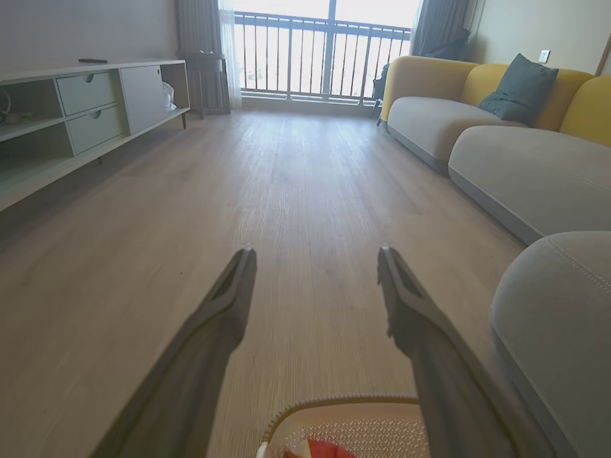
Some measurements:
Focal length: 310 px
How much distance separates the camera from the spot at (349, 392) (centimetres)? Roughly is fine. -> About 64 cm.
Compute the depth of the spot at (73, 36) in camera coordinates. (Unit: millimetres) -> Close to 1591 mm.
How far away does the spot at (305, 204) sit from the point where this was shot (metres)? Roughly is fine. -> Maybe 1.41 m.
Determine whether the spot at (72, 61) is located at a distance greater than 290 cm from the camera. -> no
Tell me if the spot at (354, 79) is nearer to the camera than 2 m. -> no
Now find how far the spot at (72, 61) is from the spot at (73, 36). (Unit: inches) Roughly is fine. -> Straight line: 6 in.
